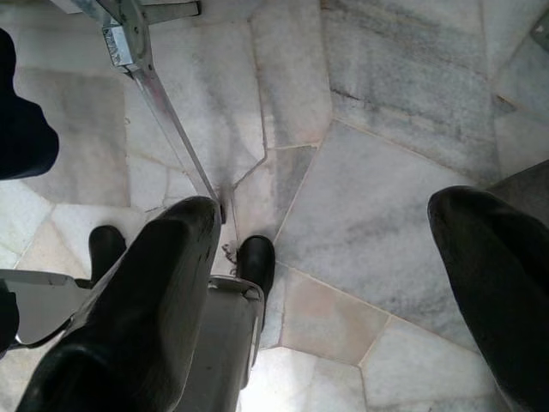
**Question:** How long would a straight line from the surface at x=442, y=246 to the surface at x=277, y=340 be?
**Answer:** 24.7 in

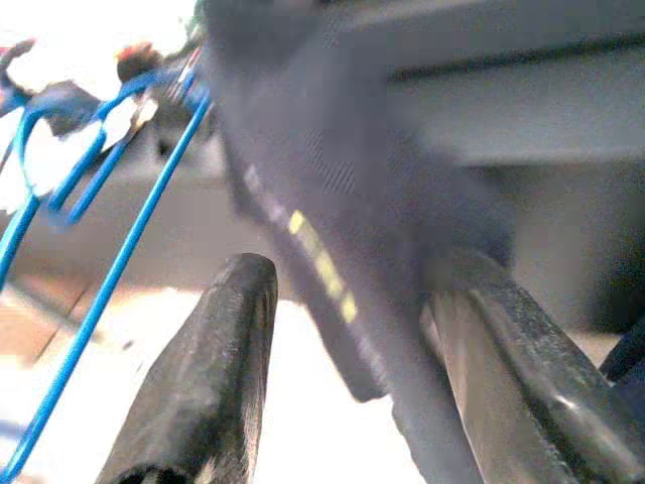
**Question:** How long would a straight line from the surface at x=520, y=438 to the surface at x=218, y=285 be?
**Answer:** 2.2 in

